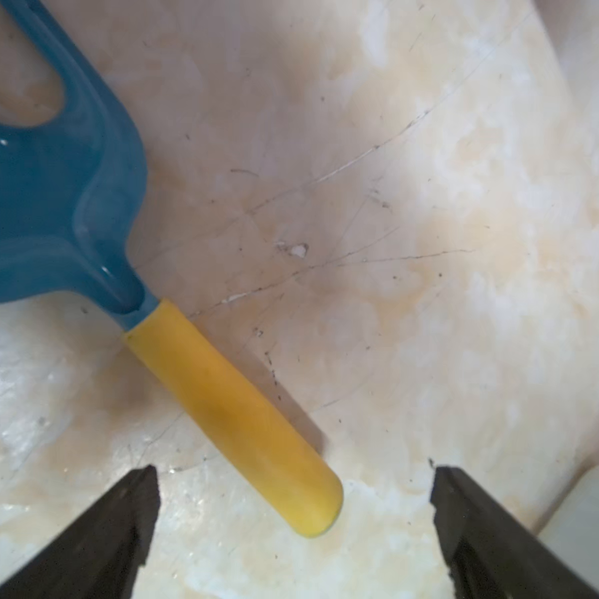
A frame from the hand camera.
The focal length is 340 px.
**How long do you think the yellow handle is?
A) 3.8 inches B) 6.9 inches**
A)

